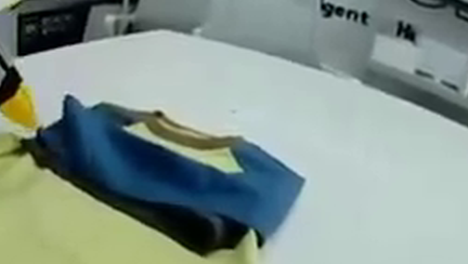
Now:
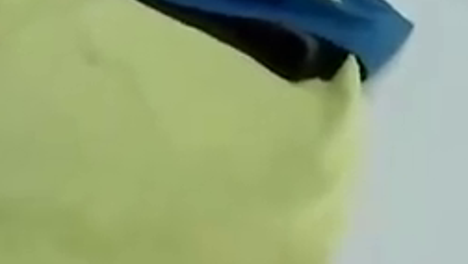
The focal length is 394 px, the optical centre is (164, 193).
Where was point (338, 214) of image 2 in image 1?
out of view
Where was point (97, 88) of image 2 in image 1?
out of view
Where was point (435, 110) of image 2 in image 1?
[322, 256]
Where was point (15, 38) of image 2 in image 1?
out of view
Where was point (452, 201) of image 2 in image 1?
out of view
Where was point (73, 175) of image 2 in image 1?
out of view
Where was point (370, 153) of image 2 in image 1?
out of view
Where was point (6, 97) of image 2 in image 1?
out of view
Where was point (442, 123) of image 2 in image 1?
out of view
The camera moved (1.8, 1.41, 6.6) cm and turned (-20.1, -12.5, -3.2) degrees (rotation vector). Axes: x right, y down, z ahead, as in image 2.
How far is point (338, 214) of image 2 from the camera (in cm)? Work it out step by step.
In image 1: out of view, so can't triangulate
Depth ≈ 16.5 cm
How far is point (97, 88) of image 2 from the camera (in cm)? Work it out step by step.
In image 1: out of view, so can't triangulate
Depth ≈ 21.7 cm
